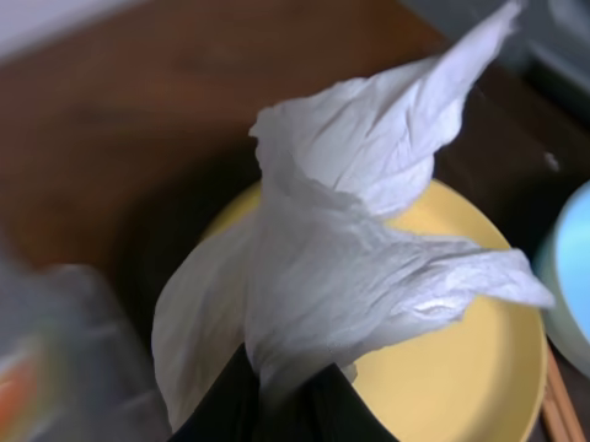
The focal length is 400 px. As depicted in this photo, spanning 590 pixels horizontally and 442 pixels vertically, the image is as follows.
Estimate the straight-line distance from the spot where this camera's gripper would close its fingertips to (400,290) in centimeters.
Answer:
3.5

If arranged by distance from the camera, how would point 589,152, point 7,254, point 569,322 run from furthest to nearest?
point 589,152, point 7,254, point 569,322

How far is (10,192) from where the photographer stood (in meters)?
0.27

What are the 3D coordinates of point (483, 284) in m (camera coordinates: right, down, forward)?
(0.047, 0.016, 0.102)

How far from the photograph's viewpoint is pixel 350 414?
2.53 inches

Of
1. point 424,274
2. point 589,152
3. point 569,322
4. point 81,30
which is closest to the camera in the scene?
point 424,274

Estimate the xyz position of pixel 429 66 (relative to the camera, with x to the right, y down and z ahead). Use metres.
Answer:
(0.046, -0.053, 0.139)

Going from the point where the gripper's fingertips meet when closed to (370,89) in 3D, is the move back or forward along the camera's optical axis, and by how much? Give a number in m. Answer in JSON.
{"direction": "forward", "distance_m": 0.044}

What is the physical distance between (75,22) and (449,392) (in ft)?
1.31

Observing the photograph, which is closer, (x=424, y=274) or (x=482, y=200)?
(x=424, y=274)

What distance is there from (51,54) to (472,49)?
33.4 cm

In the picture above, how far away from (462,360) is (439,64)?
15.8 cm

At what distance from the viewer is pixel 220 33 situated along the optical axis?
32.9 cm

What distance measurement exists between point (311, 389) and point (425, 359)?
0.17 m

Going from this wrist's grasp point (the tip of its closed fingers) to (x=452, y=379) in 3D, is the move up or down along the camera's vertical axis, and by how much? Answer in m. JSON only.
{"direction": "down", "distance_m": 0.051}

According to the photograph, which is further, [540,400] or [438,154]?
[438,154]

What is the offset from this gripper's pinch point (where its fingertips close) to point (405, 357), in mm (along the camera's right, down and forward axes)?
(66, 41, 127)

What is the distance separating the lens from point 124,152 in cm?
28.2

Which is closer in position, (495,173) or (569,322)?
(569,322)

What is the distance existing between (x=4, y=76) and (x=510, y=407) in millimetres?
421

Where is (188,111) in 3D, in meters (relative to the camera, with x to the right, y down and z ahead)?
(-0.080, -0.083, 0.296)

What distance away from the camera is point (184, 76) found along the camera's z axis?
31.1 cm

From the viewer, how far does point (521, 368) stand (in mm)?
206

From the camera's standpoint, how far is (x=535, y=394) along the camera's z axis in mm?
196

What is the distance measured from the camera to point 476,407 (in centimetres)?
20.7

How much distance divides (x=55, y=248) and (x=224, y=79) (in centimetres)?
17.3

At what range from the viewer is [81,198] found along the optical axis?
0.874 feet
